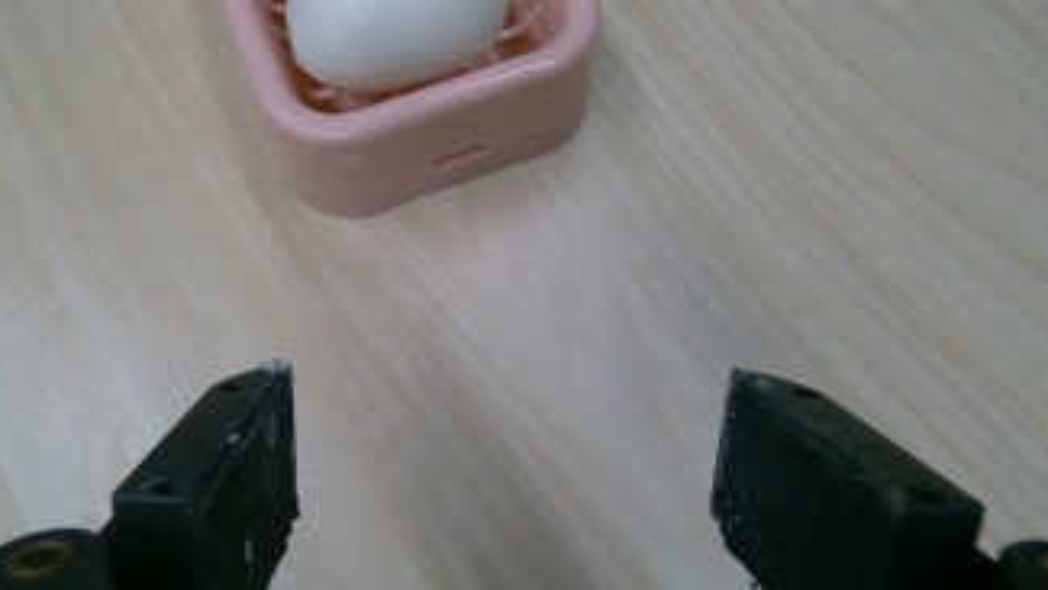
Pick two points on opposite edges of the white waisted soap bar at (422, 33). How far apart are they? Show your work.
Physical span ≈ 4.7 cm
Opposite edges: (291, 33), (498, 33)
Span in the image = 498 - 291 = 207 px
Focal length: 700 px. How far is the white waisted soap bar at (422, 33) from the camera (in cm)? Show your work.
Depth = focal length · physical span / span in the image = 700 · 4.7 / 207 = 15.9 cm
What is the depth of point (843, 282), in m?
0.179
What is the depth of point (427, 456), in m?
0.170
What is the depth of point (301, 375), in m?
0.176
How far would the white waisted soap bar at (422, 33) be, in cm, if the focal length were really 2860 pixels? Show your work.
Depth = focal length · physical span / span in the image = 2860 · 4.7 / 207 = 64.9 cm
